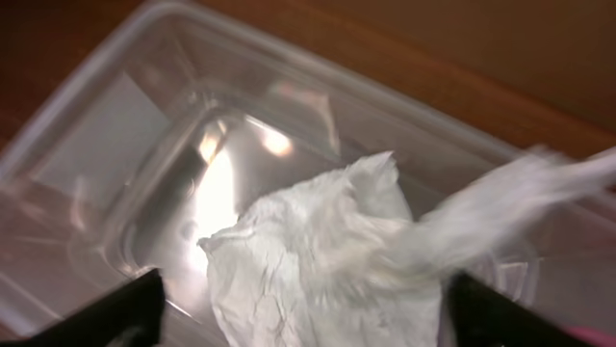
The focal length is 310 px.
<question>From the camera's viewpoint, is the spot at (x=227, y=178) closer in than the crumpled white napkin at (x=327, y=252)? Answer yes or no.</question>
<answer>no</answer>
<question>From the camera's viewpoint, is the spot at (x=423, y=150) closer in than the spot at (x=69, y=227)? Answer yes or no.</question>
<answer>yes</answer>
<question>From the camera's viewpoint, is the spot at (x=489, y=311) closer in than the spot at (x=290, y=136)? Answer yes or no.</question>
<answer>yes</answer>
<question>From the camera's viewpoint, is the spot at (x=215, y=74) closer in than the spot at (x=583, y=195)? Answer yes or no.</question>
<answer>no</answer>
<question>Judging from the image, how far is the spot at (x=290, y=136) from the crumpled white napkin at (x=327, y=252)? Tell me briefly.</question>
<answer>10.8 centimeters or so.</answer>
